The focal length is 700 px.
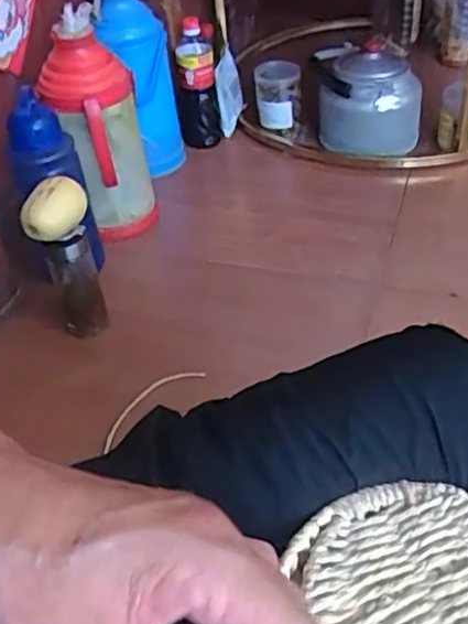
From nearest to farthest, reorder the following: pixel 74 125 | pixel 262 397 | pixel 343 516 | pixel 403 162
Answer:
pixel 343 516 < pixel 262 397 < pixel 74 125 < pixel 403 162

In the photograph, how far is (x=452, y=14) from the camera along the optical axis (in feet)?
5.727

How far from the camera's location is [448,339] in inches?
15.55

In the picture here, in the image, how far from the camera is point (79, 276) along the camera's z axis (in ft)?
3.390

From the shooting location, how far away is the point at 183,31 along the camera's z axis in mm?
1327

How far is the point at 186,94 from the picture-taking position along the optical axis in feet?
4.557

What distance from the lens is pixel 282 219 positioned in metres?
1.278

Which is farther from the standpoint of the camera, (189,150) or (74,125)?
(189,150)

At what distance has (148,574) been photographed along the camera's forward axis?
0.746 feet

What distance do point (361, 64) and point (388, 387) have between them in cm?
113.0

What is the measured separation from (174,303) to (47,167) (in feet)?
1.000

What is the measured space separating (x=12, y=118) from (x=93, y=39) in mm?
182

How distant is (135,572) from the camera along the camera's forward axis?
0.746 feet

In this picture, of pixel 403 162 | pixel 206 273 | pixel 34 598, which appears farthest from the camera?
pixel 403 162

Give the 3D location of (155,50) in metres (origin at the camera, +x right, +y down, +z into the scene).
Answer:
(-0.143, -0.482, 1.284)

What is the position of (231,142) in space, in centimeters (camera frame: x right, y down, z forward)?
(-0.4, -36.1, 148.3)

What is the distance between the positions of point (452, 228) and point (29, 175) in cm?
72.7

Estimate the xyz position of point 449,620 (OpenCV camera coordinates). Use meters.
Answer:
(0.094, 0.133, 0.302)

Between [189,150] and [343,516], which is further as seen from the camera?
[189,150]

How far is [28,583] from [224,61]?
4.415 ft

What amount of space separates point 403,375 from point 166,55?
110.5 centimetres

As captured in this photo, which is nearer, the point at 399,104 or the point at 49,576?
the point at 49,576

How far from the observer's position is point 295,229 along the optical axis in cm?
125.2
